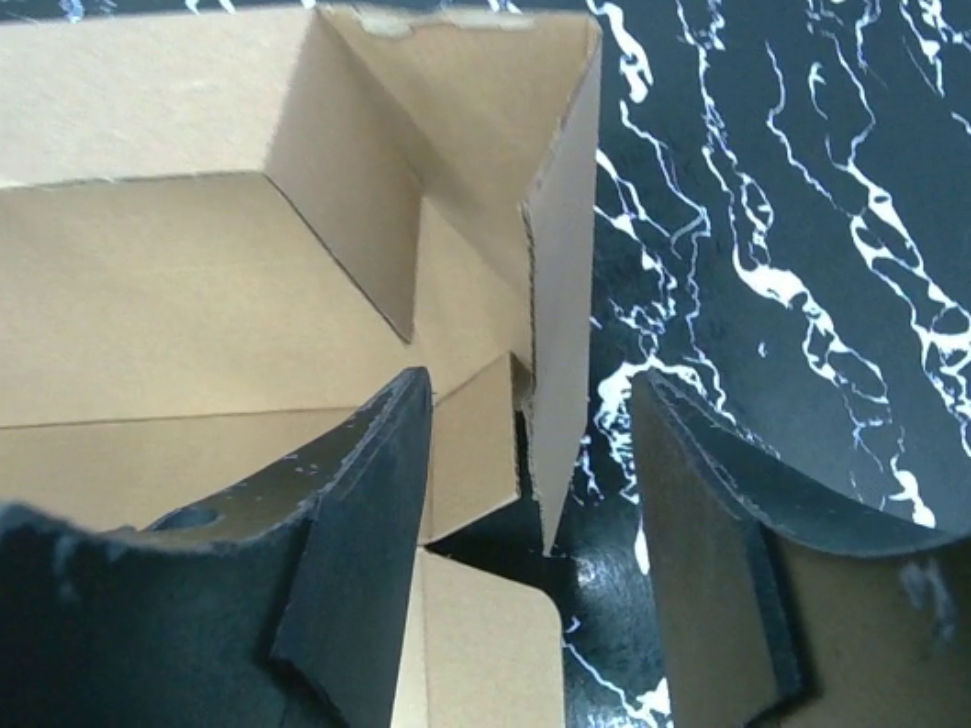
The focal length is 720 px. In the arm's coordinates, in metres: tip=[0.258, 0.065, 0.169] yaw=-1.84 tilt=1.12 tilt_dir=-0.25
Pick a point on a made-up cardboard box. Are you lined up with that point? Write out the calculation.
Made-up cardboard box: pixel (426, 209)
Where the gripper would land if lowered vertically: (551, 435)
Offset right in the picture ≈ -0.032 m
Offset up in the picture ≈ 0.059 m
Picture right, in the arm's axes = (cos(yaw), sin(yaw)) = (cos(-1.84), sin(-1.84)) = (-0.266, -0.964)
Picture up, in the arm's axes = (-sin(yaw), cos(yaw)) = (0.964, -0.266)
Move = offset right × picture right + offset up × picture up = -0.032 × (-0.266, -0.964) + 0.059 × (0.964, -0.266) = (0.065, 0.015) m
New position = tip + move = (0.258, 0.065) + (0.065, 0.015) = (0.323, 0.080) m
Length of the move = √(0.065² + 0.015²) = 0.067 m
Lined up (within 0.02 m)? 0.067 ≥ 0.02, so no
